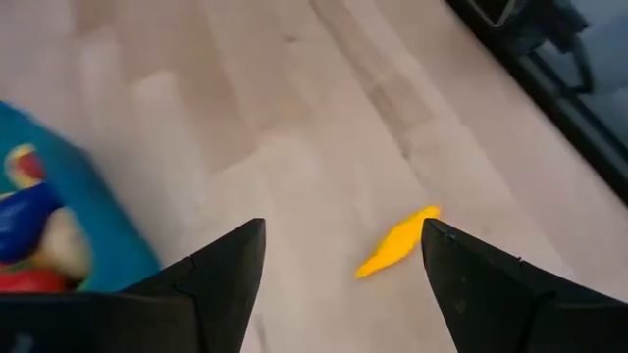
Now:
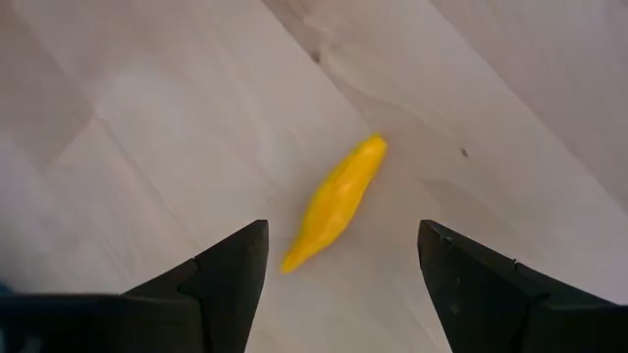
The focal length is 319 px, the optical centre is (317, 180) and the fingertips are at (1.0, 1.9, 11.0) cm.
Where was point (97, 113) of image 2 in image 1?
[258, 152]
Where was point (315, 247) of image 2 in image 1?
[381, 264]
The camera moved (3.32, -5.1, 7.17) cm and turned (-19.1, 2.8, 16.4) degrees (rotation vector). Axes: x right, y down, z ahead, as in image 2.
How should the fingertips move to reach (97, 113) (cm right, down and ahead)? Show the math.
In image 1: (258, 152)
Lens distortion: small
Without the rotation = (258, 152) rotated by (19.1, -2.8, -16.4) degrees = (214, 61)
Parallax in x = 214 − 97 = 117 px
Pixels from centre = 214 − 317 = -103 px
Depth = (focal length × move right − pixels from centre × move ahead) / parallax = (319 × 3.32 − (-103) × 7.17) / 117 = (1059.08 − (-738.51)) / 117 = 1797.59 / 117 = 15.4 cm
Right of the camera = (x − centre x) × depth / focal length = (97 − 317) × 15.4 / 319 = -10.6 cm
Down from the camera = (y − centre y) × depth / focal length = (113 − 180) × 15.4 / 319 = -3.2 cm
From the fingertips = (right, down, depth) − fingertips = (-10.6, -3.2, 15.4) − (1.0, 1.9, 11.0) = (-11.6, -5.1, 4.4) cm
Between the fingers? no
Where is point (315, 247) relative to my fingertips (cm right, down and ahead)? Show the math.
In image 1: (381, 264)
Lens distortion: small
Without the rotation = (381, 264) rotated by (19.1, -2.8, -16.4) degrees = (369, 138)
Parallax in y = 138 − 247 = -109 px
Pixels from centre = 138 − 180 = -42 px
Depth = (focal length × move down − pixels from centre × move ahead) / parallax = (319 × (-5.1) − (-42) × 7.17) / (-109) = (-1626.9 − (-301.14)) / (-109) = -1325.76 / (-109) = 12.2 cm
Right of the camera = (x − centre x) × depth / focal length = (315 − 317) × 12.2 / 319 = -0.1 cm
Down from the camera = (y − centre y) × depth / focal length = (247 − 180) × 12.2 / 319 = 2.6 cm
From the fingertips = (right, down, depth) − fingertips = (-0.1, 2.6, 12.2) − (1.0, 1.9, 11.0) = (-1.1, 0.7, 1.2) cm
Between the fingers? maybe
